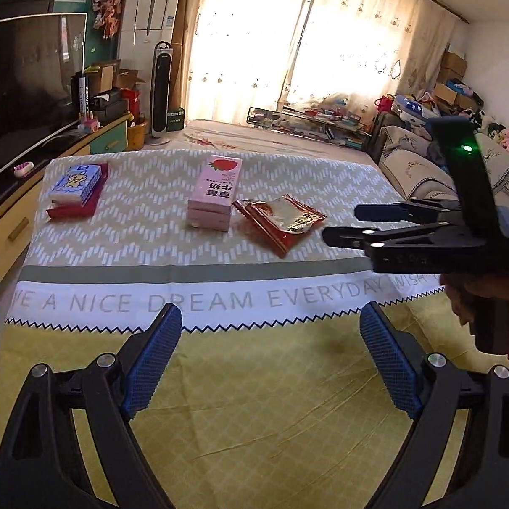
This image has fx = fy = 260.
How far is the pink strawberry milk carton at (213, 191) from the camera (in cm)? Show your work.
Real size ≈ 4.8 cm
Endpoints: (194, 188), (235, 196)
Apparent size = √((235 - 194)² + (196 - 188)²) = 42 px
Distance = focal length · real size / apparent size = 260 · 4.8 / 42 = 29.7 cm
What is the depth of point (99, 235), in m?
0.25
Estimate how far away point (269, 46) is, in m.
2.08
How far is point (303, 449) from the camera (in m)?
0.14
